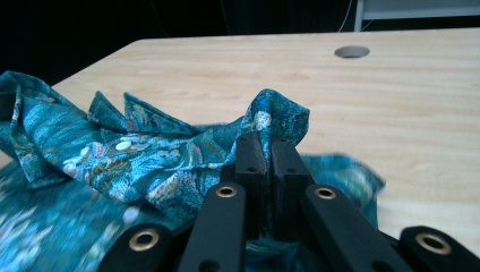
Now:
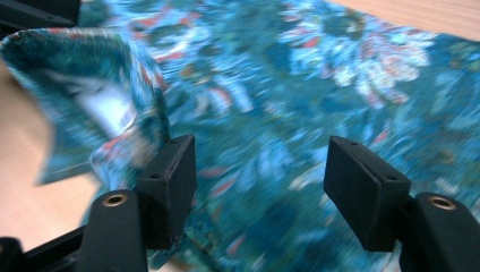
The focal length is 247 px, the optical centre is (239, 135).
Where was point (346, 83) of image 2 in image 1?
hidden
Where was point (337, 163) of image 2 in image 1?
on the gripper
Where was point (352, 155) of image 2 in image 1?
on the gripper
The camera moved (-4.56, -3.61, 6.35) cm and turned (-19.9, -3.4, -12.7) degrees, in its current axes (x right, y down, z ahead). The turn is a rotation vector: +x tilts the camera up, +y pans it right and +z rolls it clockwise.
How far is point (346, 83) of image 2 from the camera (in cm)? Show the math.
In image 1: hidden, so can't triangulate
Depth: about 17.0 cm
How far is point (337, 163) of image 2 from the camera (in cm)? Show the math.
In image 1: it moves with the camera, so can't triangulate
Depth: about 9.2 cm
